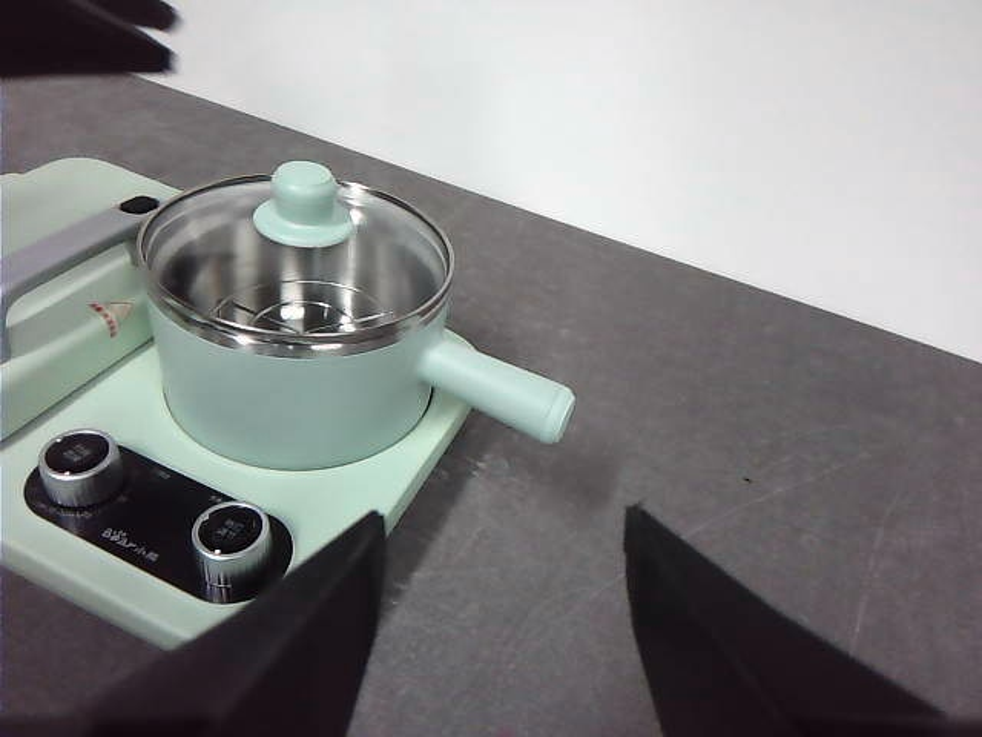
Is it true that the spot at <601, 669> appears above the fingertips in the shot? no
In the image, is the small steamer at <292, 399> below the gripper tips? no
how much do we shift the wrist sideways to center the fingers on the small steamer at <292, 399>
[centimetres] left by 10.3 cm
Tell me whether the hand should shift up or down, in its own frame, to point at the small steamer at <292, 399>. down
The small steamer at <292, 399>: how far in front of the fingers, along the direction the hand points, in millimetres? 203 mm
